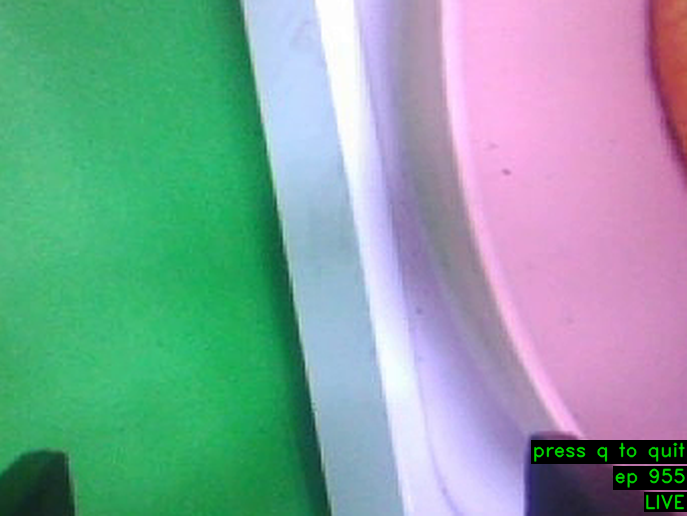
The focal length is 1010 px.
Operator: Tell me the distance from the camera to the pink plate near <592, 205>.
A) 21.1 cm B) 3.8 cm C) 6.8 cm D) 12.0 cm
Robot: A) 21.1 cm
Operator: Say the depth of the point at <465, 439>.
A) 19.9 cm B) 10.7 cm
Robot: A) 19.9 cm
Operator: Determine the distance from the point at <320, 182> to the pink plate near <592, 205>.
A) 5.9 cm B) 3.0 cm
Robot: A) 5.9 cm
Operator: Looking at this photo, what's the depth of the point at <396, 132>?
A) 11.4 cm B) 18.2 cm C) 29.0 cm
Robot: B) 18.2 cm
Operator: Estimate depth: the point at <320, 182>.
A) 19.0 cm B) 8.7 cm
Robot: A) 19.0 cm
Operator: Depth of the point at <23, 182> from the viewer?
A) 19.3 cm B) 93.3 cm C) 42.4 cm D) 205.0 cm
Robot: A) 19.3 cm
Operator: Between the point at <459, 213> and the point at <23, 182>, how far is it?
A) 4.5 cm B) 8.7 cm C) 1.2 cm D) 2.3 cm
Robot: B) 8.7 cm
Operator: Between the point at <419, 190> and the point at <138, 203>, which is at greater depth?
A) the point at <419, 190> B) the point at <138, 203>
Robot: B) the point at <138, 203>
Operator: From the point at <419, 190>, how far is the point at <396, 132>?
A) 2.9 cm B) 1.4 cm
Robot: B) 1.4 cm
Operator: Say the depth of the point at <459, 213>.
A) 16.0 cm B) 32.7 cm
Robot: A) 16.0 cm
